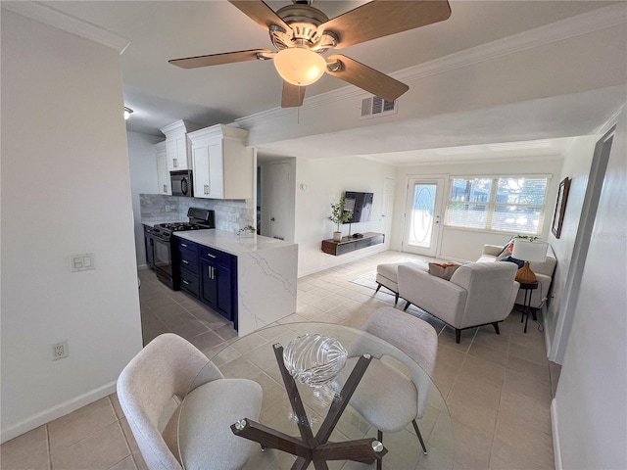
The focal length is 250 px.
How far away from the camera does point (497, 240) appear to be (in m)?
5.63

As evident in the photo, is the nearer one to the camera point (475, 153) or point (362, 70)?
point (362, 70)

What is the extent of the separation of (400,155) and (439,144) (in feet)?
9.15

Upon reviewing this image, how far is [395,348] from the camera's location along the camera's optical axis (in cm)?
164

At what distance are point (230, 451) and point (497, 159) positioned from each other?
6.57 meters

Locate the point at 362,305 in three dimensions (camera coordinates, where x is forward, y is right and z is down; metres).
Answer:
(3.55, 0.69, 0.99)

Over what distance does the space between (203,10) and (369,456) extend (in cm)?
233

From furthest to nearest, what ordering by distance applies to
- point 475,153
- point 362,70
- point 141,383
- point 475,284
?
1. point 475,153
2. point 475,284
3. point 362,70
4. point 141,383

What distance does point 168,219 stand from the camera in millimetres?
5023

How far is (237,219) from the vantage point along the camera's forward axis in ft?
12.3

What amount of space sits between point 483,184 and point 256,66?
18.8 ft

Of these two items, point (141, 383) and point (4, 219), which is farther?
point (4, 219)

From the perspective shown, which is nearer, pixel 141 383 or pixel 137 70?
pixel 141 383

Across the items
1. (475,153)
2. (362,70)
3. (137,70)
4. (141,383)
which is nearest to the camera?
(141,383)

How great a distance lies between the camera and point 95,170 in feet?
5.60

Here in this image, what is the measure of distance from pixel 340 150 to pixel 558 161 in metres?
4.59

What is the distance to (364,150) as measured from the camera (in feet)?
10.9

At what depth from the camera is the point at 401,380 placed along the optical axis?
150 centimetres

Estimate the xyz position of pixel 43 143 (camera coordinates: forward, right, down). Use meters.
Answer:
(1.52, -1.61, -0.55)

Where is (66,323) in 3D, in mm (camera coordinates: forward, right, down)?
(1702, -1654, 593)

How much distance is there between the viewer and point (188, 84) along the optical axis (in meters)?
2.36

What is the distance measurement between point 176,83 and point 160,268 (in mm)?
2902

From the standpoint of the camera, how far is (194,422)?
116cm
